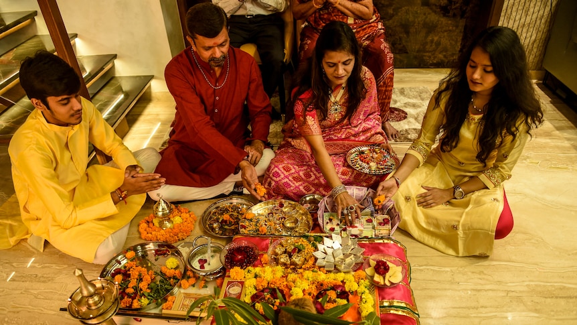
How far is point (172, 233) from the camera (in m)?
2.62
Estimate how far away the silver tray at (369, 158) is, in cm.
269.5
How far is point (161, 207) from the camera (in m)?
2.57
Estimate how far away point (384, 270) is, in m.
1.85
